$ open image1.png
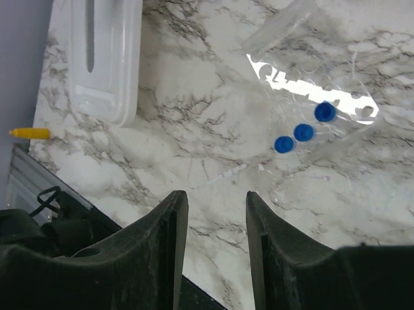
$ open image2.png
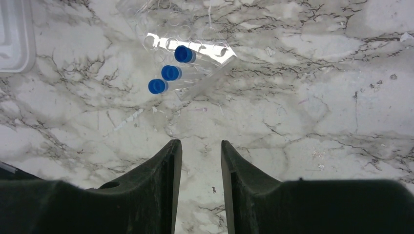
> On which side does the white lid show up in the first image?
left
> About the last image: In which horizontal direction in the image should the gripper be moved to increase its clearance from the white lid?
right
